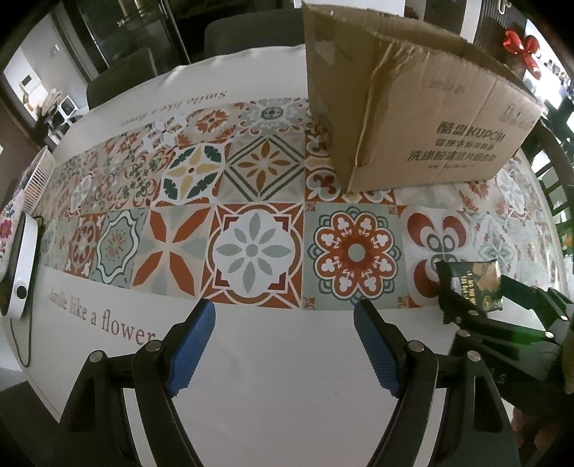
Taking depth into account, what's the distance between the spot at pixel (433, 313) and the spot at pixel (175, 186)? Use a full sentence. A straight line from the spot at pixel (433, 313) to the spot at pixel (175, 186) would be 29.7 cm long.
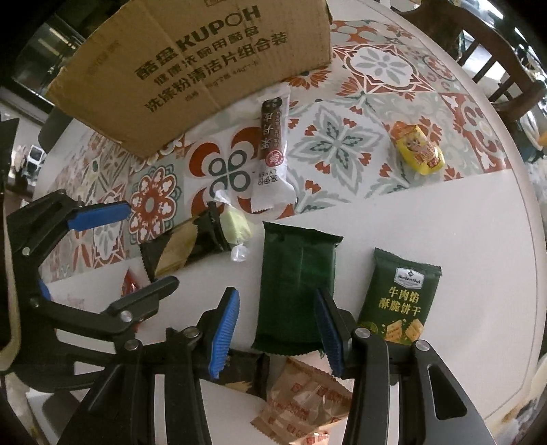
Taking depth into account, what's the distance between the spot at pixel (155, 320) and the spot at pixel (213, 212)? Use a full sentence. A straight line from the spot at pixel (155, 320) to the spot at pixel (213, 212) would be 11.7 cm long.
